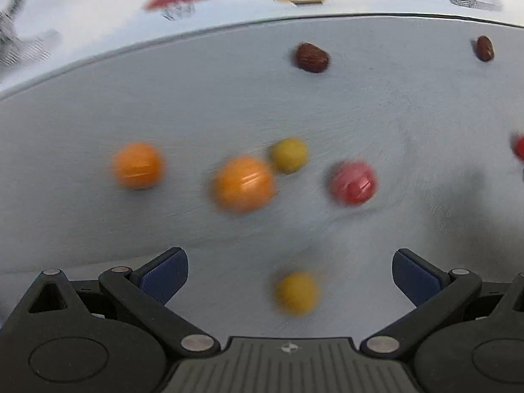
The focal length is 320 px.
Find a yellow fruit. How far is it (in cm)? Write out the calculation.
Location: (291, 152)
Edge pixels: (273, 163), (307, 146)
Size in pixels = sqrt((307 - 273)^2 + (163 - 146)^2) = 38 px
Physical size: about 2.7 cm
Distance = focal length * physical size / size in pixels = 320 * 2.7 / 38 = 22.7 cm
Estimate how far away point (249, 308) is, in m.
0.20
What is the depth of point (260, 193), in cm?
20.4
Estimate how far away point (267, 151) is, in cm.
23.9
